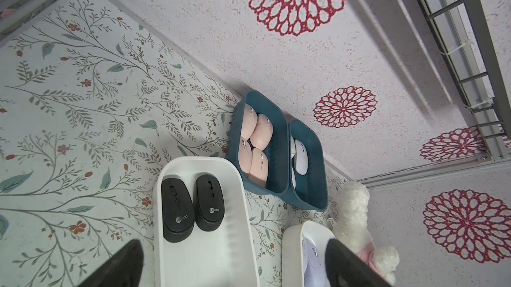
the black mouse @ (x=178, y=212) left-right offset from the fingertips: 9.4 centimeters left
the white tray @ (x=205, y=267) target offset from the fingertips: 5.5 centimeters left, 25.2 centimeters down, 14.4 centimeters forward
measured depth of the black mouse @ (x=178, y=212): 31.1 centimeters
